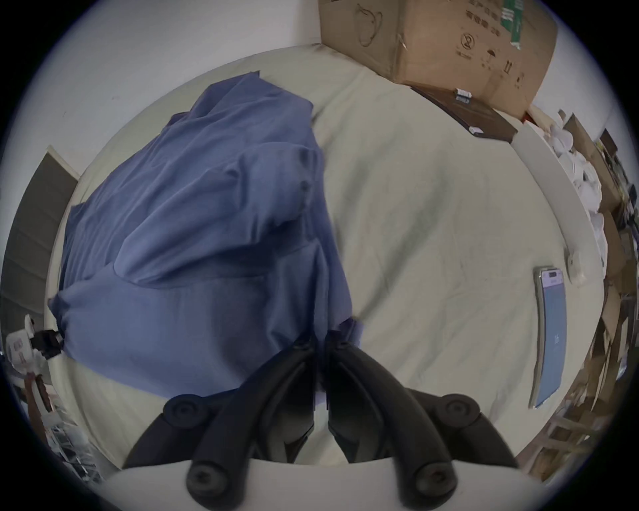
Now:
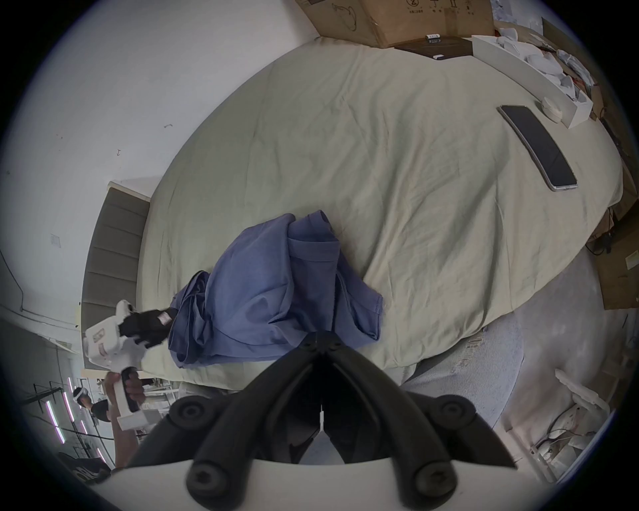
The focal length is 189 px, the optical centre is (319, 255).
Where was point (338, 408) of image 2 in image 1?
on the gripper
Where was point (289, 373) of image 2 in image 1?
on the gripper
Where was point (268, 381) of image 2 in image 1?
on the gripper
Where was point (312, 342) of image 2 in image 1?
on the gripper
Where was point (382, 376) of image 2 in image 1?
on the gripper
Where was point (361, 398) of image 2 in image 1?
on the gripper
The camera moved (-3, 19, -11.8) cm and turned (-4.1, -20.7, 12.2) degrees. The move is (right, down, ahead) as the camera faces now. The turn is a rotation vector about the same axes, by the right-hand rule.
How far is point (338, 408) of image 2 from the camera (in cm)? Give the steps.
In image 1: it moves with the camera, so can't triangulate
Depth ≈ 7.3 cm
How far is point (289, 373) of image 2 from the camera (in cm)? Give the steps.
In image 1: it moves with the camera, so can't triangulate
Depth ≈ 6.8 cm
